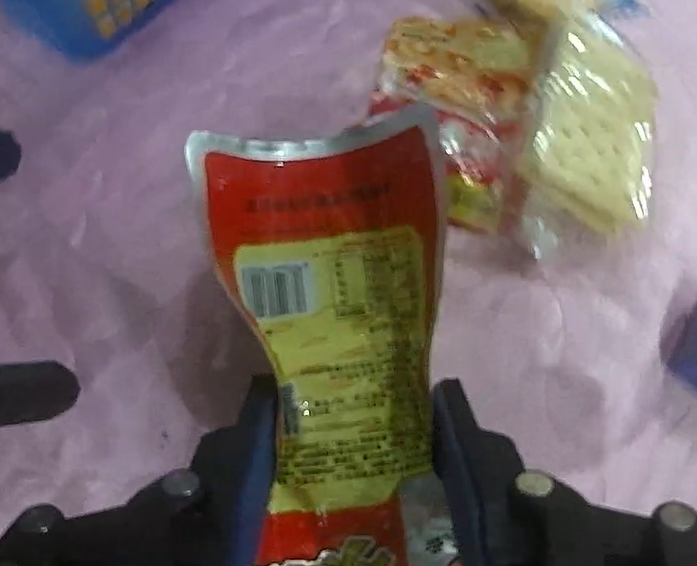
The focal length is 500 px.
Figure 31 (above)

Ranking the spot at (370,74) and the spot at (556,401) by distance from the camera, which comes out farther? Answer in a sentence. The spot at (370,74) is further away.
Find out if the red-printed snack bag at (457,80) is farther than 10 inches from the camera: nope
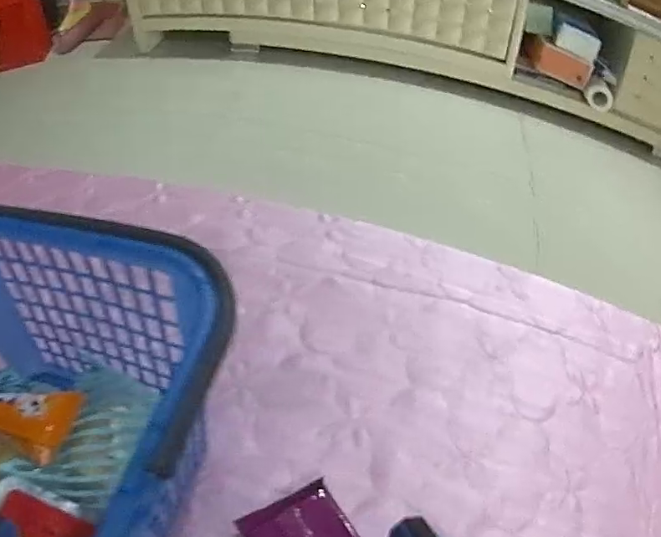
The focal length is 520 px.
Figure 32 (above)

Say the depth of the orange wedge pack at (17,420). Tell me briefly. Roughly 7.3 inches.
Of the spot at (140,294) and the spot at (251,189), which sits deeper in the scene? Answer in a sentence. The more distant is the spot at (251,189).
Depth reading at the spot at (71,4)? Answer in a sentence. The camera is 60.7 inches from the spot at (71,4).
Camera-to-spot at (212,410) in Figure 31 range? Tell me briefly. Approximately 5.1 inches.
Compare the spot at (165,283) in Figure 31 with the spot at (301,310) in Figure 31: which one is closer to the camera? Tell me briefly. The spot at (301,310) in Figure 31, it seems.
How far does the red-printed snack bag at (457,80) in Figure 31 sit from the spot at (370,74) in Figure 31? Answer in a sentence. They're about 1.3 inches apart.
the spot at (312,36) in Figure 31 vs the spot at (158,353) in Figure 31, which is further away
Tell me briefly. The spot at (312,36) in Figure 31.
